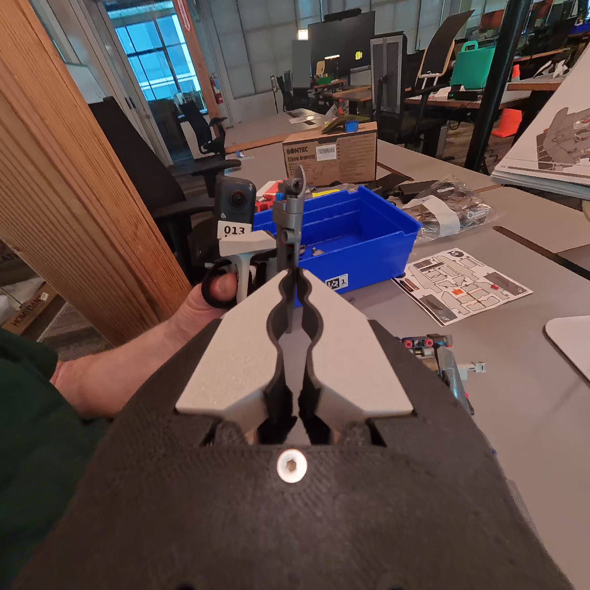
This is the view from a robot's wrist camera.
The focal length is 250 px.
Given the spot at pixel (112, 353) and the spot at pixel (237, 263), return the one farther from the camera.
the spot at pixel (112, 353)

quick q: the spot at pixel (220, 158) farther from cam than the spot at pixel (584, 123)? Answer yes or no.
yes

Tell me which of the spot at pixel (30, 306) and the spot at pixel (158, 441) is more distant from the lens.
the spot at pixel (30, 306)

